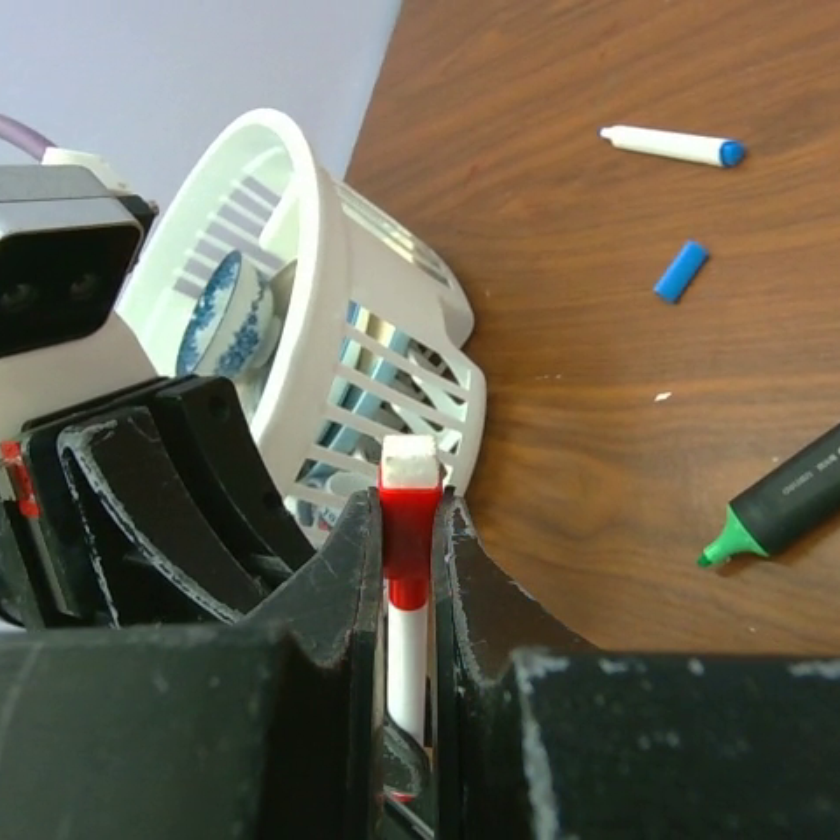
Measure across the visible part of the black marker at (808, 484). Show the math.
Actual span ≈ 2.6 cm
Opposite edges: (789, 457), (830, 514)
Apparent span = √((830 − 789)² + (514 − 457)²) = 70 px
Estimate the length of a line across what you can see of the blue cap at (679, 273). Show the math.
Actual span ≈ 3.2 cm
Opposite edges: (662, 298), (701, 243)
Apparent span = √((701 − 662)² + (298 − 243)²) = 67 px
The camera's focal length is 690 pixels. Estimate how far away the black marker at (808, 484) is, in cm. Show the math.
Depth = focal length × actual span ÷ apparent span = 690 × 2.6 ÷ 70 = 25.6 cm
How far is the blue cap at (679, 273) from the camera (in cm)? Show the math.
Depth = focal length × actual span ÷ apparent span = 690 × 3.2 ÷ 67 = 33.0 cm
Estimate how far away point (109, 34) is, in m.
0.632
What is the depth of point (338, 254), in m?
0.351
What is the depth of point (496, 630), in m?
0.079
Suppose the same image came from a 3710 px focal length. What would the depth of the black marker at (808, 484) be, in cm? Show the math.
Depth = focal length × actual span ÷ apparent span = 3710 × 2.6 ÷ 70 = 137.8 cm
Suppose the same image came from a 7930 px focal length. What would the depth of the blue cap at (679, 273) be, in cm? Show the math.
Depth = focal length × actual span ÷ apparent span = 7930 × 3.2 ÷ 67 = 378.7 cm
